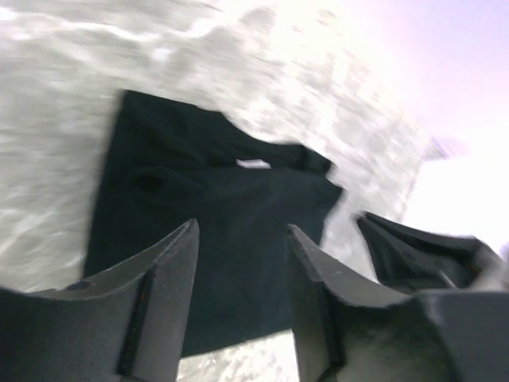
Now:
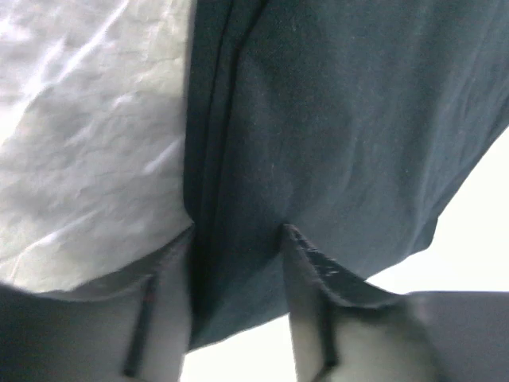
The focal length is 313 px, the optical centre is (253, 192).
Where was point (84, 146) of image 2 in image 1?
[36, 254]
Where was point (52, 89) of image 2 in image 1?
[27, 230]
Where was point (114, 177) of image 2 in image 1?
[49, 268]
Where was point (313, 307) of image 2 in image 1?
on the gripper
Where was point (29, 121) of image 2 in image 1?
[14, 243]
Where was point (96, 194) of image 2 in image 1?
[38, 277]
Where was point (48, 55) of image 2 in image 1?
[28, 218]
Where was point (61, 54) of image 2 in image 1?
[34, 217]
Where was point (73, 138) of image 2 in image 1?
[32, 250]
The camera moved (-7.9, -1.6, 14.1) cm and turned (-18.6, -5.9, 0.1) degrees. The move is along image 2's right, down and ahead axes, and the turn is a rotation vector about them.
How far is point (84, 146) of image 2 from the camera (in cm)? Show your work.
Match in image 1: (36, 254)
Lens distortion: small
Without the rotation = (36, 254) rotated by (18.6, 5.9, -0.1) degrees = (83, 151)
Parallax in y = 151 - 146 = 5 px, too small to triangulate
Depth by eye ~ 10.2 cm
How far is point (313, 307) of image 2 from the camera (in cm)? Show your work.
Match in image 1: it moves with the camera, so can't triangulate
Depth by eye ~ 7.1 cm
